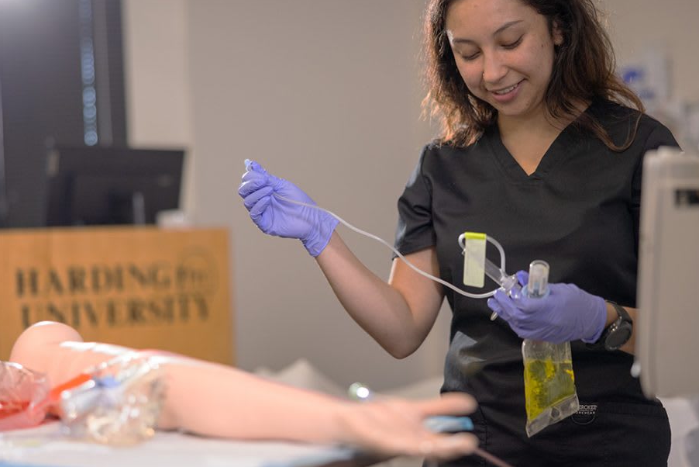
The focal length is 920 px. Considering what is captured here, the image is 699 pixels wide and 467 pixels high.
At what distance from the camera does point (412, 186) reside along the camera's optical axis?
5.50 ft

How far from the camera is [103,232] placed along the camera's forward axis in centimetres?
307

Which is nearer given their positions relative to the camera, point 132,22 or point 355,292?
point 355,292

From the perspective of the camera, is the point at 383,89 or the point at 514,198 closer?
the point at 514,198

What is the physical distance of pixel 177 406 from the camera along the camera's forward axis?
1138mm

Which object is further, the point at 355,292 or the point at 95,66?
the point at 95,66

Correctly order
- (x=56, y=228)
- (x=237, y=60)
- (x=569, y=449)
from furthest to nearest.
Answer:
(x=237, y=60), (x=56, y=228), (x=569, y=449)

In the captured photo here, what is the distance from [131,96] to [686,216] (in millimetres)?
3920

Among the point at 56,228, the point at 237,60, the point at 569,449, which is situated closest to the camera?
the point at 569,449

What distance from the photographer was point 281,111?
459cm

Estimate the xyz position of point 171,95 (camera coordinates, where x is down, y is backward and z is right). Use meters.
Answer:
(-0.69, -4.57, -0.88)

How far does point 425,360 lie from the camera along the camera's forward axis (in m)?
4.63

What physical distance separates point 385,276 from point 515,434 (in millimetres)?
2838

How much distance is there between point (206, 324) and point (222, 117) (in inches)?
60.9

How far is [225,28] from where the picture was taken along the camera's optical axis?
14.9 ft

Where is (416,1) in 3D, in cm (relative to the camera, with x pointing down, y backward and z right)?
(-111, -444, 32)

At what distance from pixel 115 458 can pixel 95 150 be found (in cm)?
239

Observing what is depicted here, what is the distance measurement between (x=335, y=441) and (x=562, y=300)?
1.42ft

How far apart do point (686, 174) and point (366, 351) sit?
3.69 meters

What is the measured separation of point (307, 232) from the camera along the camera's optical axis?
59.6 inches

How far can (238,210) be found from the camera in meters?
4.52

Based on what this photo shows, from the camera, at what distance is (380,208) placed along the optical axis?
4614mm

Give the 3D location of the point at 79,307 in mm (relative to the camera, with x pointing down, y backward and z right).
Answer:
(240, -2965, -874)
